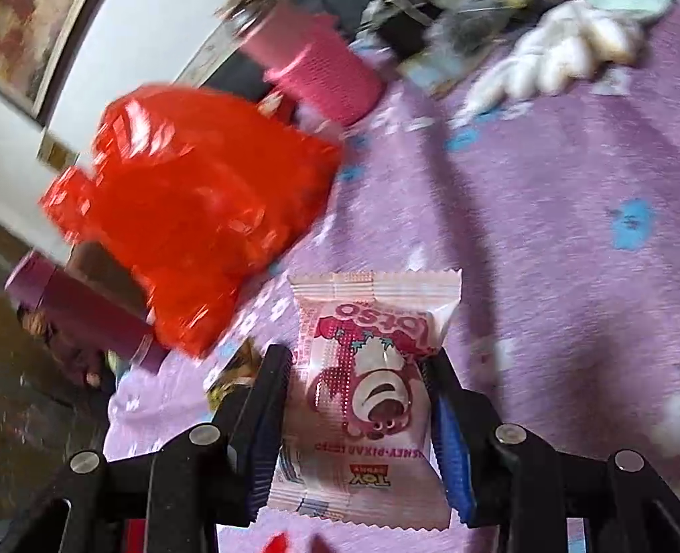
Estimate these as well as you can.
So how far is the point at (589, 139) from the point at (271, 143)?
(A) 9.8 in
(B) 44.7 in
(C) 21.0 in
A

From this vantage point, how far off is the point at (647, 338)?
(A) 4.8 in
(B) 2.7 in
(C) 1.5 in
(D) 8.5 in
A

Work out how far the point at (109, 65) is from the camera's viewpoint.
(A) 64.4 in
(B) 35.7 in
A

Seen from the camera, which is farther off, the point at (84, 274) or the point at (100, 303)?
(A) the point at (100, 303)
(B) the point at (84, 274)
B

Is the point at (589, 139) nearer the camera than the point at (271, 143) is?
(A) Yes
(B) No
A

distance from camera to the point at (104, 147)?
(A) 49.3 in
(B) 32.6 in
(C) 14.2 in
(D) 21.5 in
C

